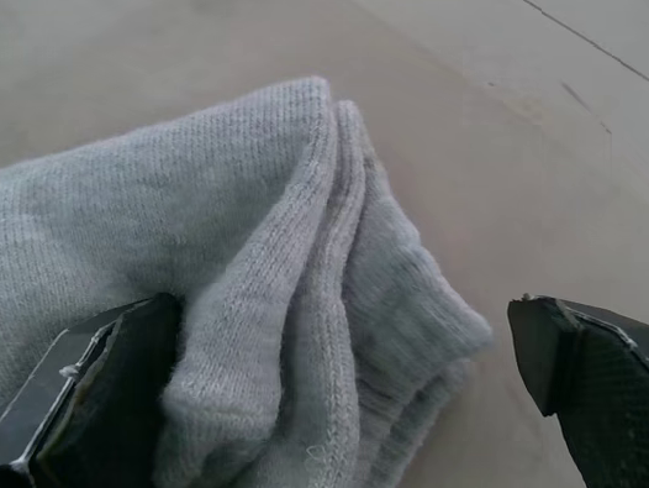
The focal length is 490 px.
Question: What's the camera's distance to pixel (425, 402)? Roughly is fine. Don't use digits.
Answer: four inches

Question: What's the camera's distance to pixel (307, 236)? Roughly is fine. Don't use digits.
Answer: three inches

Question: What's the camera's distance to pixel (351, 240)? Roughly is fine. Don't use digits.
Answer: four inches

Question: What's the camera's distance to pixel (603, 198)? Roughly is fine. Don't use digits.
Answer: five inches

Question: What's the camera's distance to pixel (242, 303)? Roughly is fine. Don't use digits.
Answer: three inches

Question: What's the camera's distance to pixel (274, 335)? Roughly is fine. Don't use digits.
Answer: three inches

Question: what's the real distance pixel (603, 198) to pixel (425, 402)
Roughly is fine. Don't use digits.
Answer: three inches

